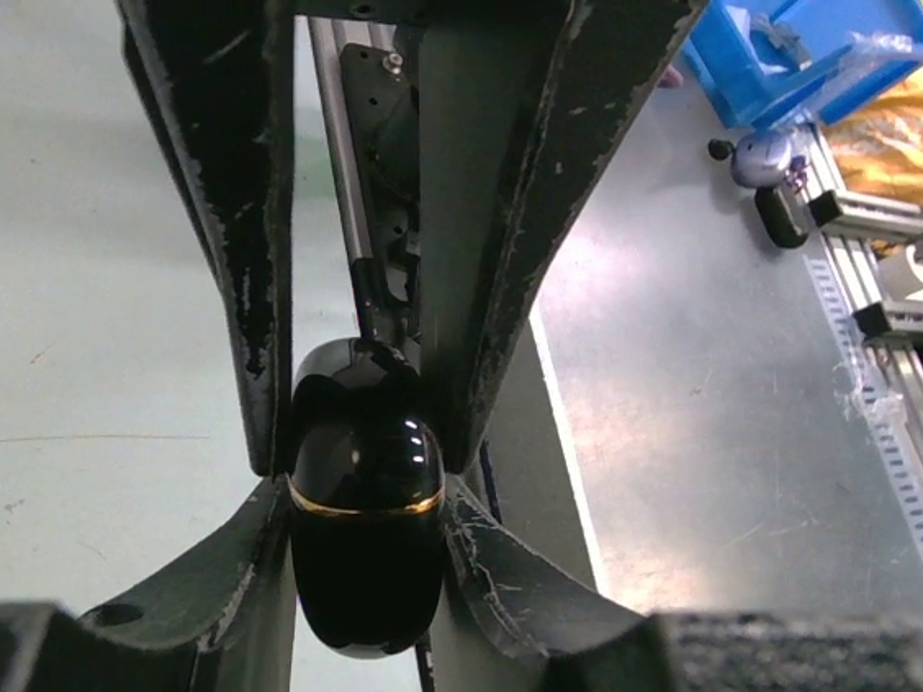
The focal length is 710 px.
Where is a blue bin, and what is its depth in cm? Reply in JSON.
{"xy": [822, 61], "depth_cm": 59.1}
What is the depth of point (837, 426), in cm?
57.7
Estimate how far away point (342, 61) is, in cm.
47.7
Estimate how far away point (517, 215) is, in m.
0.087
